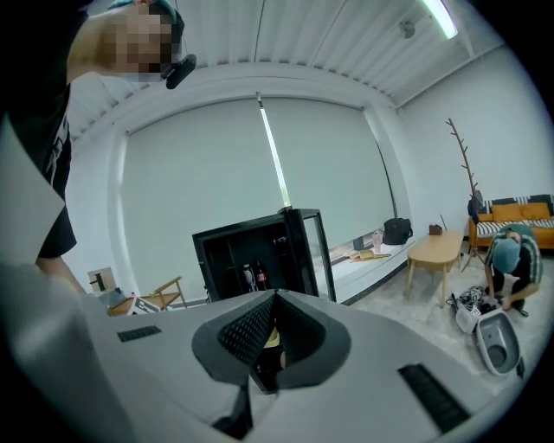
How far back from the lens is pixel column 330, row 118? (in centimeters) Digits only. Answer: 142.2
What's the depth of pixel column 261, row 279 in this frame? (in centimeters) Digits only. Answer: 69.4
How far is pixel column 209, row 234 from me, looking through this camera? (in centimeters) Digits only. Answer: 43.7
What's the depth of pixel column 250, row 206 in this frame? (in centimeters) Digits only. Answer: 117.9
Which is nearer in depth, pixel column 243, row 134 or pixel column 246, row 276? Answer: pixel column 246, row 276
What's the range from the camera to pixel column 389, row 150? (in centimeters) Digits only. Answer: 151.3
